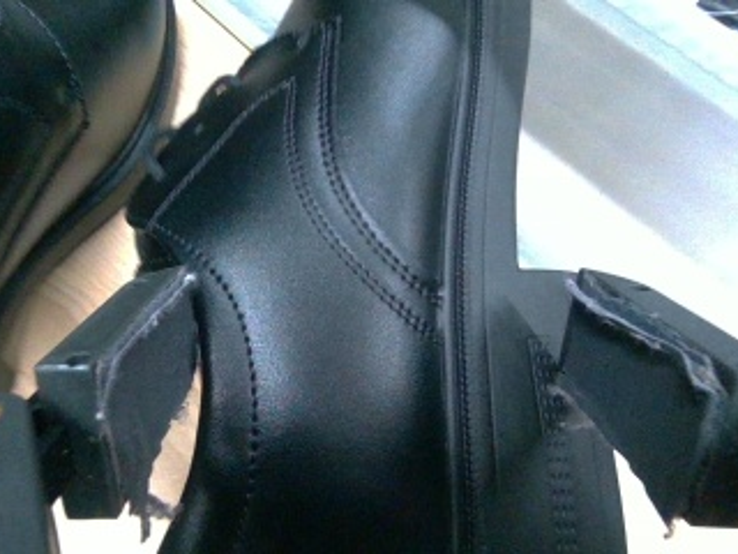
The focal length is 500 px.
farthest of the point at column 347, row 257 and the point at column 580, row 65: the point at column 580, row 65
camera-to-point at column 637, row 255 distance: 9.7 inches
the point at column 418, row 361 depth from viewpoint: 3.6 inches
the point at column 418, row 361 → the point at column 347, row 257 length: 0.9 inches
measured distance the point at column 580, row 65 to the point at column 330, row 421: 11.7 inches
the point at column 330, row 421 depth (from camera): 3.6 inches
